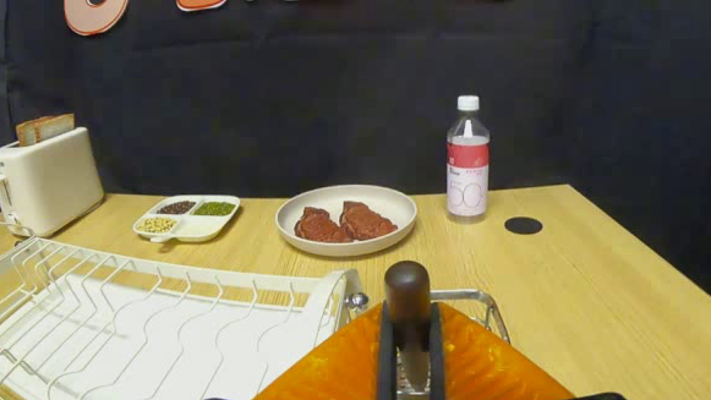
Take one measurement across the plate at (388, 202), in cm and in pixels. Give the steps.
Real size ~ 18.5 cm
Edge pixels: (277, 228), (416, 214)
Apparent size = sqrt((416 - 277)**2 + (228 - 214)**2) = 140 px
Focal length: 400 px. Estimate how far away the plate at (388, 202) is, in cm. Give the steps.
Distance = focal length * real size / apparent size = 400 * 18.5 / 140 = 52.9 cm
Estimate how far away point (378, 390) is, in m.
0.085
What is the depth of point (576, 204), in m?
0.561
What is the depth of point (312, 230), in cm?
47.9
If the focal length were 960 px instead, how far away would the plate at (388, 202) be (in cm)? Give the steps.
Distance = focal length * real size / apparent size = 960 * 18.5 / 140 = 126.9 cm
